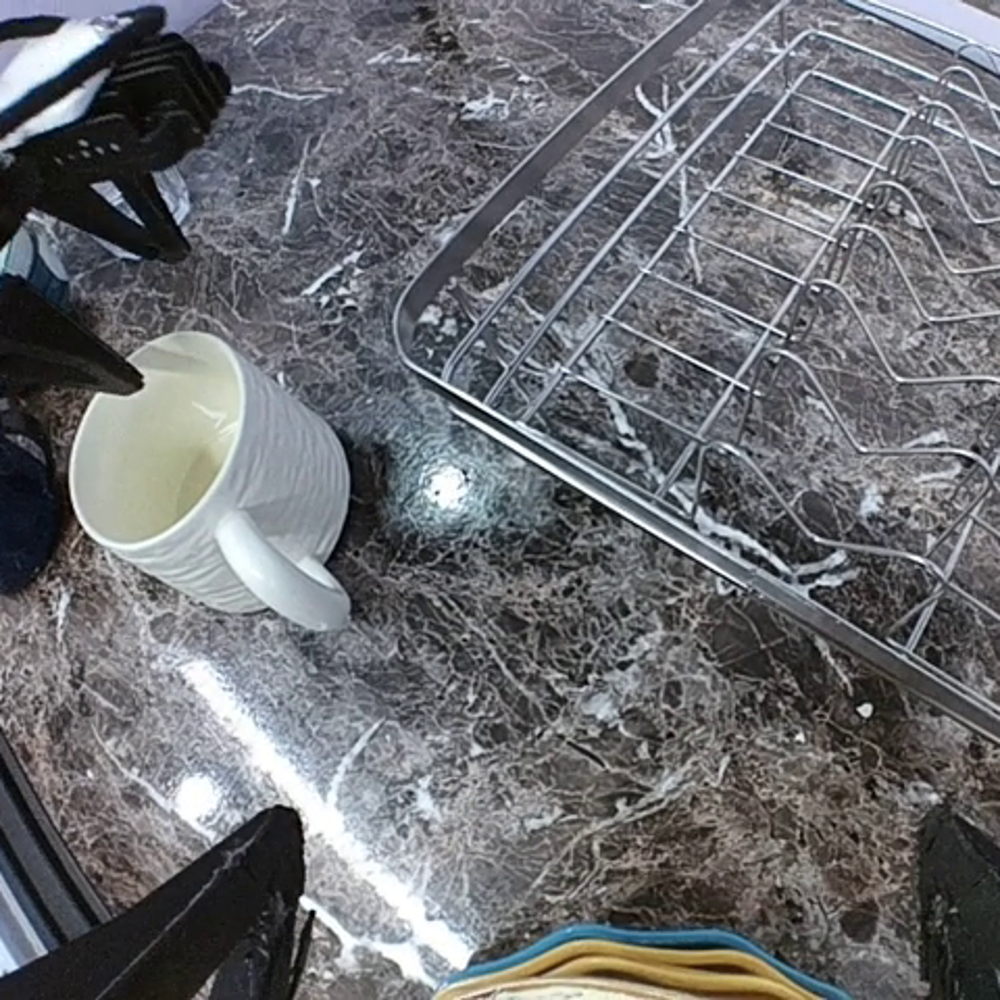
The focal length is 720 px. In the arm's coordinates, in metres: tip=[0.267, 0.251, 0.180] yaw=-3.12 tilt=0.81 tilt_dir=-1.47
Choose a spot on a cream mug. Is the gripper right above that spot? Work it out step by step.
Cream mug: at (221, 509)
Spot straight below the gripper: (647, 799)
Gap right in the image ≈ -0.142 m
Gap up in the image ≈ 0.092 m
Image right, in the arm's axes = (cos(yaw), sin(yaw)) = (cos(-3.12), sin(-3.12)) = (-1.000, -0.022)
Image up, in the arm's axes = (-sin(yaw), cos(yaw)) = (0.022, -1.000)
Move = gap right × image right + gap up × image up = -0.142 × (-1.000, -0.022) + 0.092 × (0.022, -1.000) = (0.144, -0.089) m
New position = tip + move = (0.267, 0.251) + (0.144, -0.089) = (0.411, 0.162) m
Length of the move = √(0.144² + (-0.089)²) = 0.169 m
Lined up (within 0.02 m)? 0.169 ≥ 0.02, so no
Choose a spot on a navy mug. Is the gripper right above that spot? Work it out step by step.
Navy mug: at (9, 488)
Spot straight below the gripper: (647, 799)
Gap right in the image ≈ -0.322 m
Gap up in the image ≈ 0.121 m
Image right, in the arm's axes = (cos(yaw), sin(yaw)) = (cos(-3.12), sin(-3.12)) = (-1.000, -0.022)
Image up, in the arm's axes = (-sin(yaw), cos(yaw)) = (0.022, -1.000)
Move = gap right × image right + gap up × image up = -0.322 × (-1.000, -0.022) + 0.121 × (0.022, -1.000) = (0.325, -0.114) m
New position = tip + move = (0.267, 0.251) + (0.325, -0.114) = (0.592, 0.137) m
Length of the move = √(0.325² + (-0.114)²) = 0.344 m
Lined up (within 0.02 m)? 0.344 ≥ 0.02, so no
